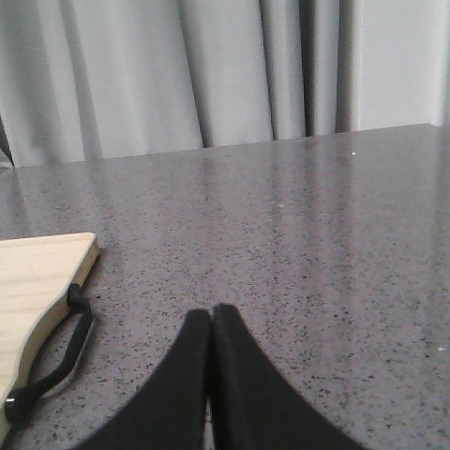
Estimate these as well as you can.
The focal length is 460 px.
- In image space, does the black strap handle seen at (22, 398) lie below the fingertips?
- Yes
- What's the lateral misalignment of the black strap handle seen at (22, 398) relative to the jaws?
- Left 9.2 cm
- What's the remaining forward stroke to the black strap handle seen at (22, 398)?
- Around 7.7 cm
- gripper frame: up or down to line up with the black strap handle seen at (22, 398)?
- Down
